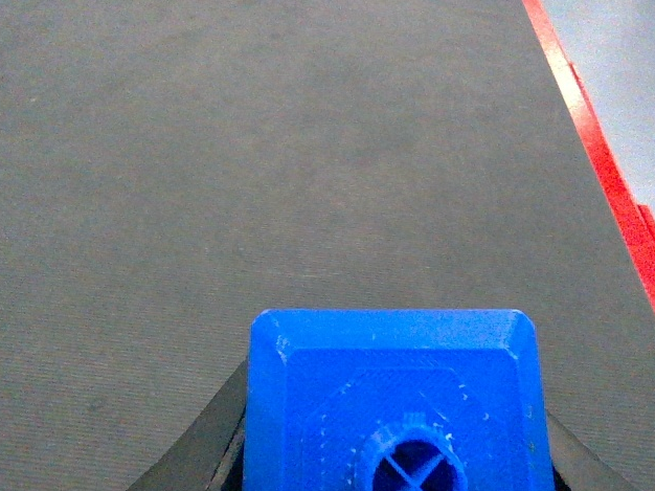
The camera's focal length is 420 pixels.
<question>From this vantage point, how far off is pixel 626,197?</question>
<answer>39.7 centimetres</answer>
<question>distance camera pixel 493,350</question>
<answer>6.2 centimetres</answer>
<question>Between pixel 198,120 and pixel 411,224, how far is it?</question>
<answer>25.8 centimetres</answer>
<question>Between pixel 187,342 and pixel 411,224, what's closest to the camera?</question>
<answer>Pixel 187,342</answer>
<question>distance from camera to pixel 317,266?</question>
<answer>32.9 centimetres</answer>
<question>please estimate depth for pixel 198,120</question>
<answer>45.5 centimetres</answer>
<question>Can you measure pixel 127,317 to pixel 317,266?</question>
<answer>14.2 centimetres</answer>
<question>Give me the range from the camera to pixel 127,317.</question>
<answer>29.9 centimetres</answer>
